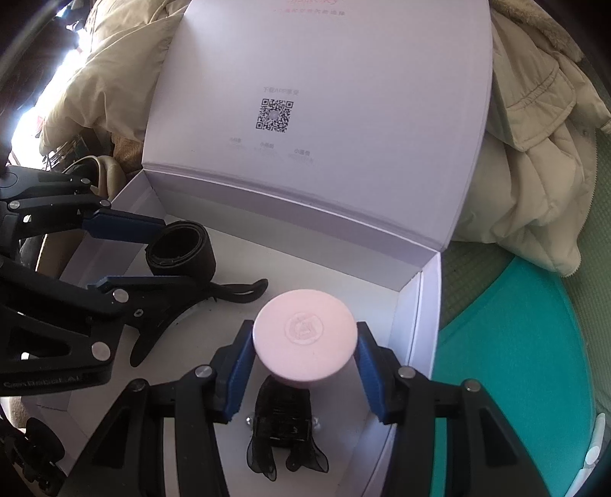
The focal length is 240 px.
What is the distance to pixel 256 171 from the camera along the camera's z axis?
0.438 feet

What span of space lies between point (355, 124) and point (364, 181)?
0.105 feet

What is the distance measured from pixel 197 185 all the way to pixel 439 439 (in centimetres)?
26.3

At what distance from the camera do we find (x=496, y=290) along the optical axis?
0.575ft

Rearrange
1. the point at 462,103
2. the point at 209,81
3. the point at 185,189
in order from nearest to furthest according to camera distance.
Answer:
the point at 462,103 → the point at 209,81 → the point at 185,189

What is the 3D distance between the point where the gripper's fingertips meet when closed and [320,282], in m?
0.045

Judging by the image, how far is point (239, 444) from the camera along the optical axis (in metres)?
0.109

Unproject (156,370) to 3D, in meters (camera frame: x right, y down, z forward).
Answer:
(-0.106, 0.078, 0.128)

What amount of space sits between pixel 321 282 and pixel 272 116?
116mm

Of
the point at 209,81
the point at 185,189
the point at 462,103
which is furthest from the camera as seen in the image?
the point at 185,189

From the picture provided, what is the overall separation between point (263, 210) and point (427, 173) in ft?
0.338

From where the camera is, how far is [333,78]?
0.321 ft

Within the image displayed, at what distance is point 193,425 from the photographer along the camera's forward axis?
4.9 cm

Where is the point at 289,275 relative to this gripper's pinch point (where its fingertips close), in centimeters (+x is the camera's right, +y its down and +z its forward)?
(-1.3, -2.6, 4.0)

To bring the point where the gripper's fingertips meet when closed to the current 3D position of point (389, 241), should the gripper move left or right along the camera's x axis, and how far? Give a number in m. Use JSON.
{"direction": "right", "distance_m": 0.048}

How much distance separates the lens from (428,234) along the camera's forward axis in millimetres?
121

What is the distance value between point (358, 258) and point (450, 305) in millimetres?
97

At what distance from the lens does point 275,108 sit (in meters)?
0.114

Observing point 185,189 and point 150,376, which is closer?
point 150,376

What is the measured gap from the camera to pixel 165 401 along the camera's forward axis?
0.061 meters

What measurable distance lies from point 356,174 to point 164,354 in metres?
0.172

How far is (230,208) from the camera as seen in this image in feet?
0.519

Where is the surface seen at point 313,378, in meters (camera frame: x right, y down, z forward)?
(0.003, 0.050, 0.090)

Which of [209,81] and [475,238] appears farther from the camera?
[475,238]

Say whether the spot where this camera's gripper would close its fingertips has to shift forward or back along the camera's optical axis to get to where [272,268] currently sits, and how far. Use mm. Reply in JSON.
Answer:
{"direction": "forward", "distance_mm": 42}

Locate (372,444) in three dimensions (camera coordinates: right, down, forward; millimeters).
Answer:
(39, 109, 103)

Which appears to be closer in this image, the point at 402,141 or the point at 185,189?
the point at 402,141
